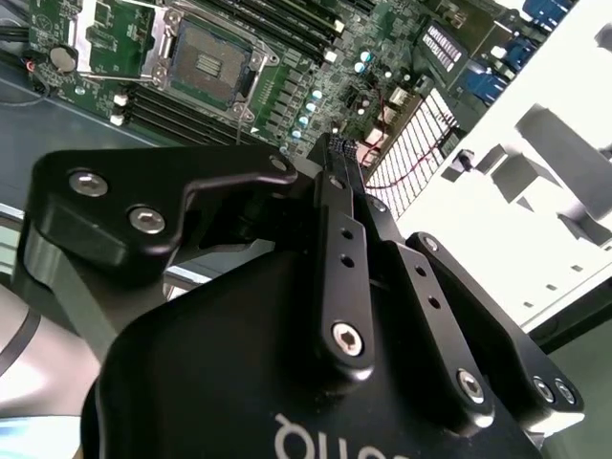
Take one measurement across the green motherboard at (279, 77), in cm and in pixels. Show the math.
Actual size ≈ 31.7 cm
Edge pixels: (44, 77), (408, 77)
Size in the image = 408 − 44 = 364 px
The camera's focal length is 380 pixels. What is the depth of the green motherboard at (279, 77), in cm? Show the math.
Depth = focal length × actual size / size in the image = 380 × 31.7 / 364 = 33.1 cm
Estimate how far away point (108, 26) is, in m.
0.305
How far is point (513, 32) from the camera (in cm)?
19.5
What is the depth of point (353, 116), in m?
0.342
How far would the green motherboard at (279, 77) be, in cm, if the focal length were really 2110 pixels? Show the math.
Depth = focal length × actual size / size in the image = 2110 × 31.7 / 364 = 183.8 cm
